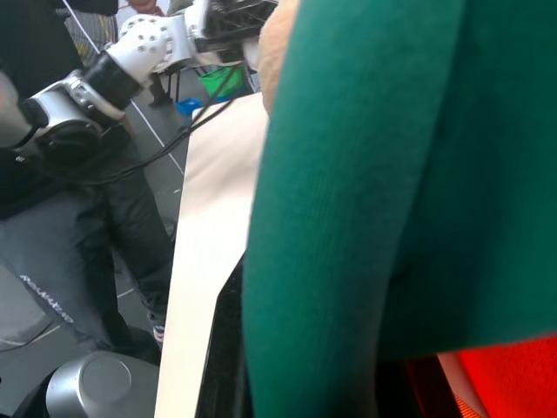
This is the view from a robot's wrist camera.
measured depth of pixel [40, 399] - 34.7 cm
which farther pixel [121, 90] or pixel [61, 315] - pixel [61, 315]
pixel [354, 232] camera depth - 4.9 cm
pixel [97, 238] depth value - 67.5 cm
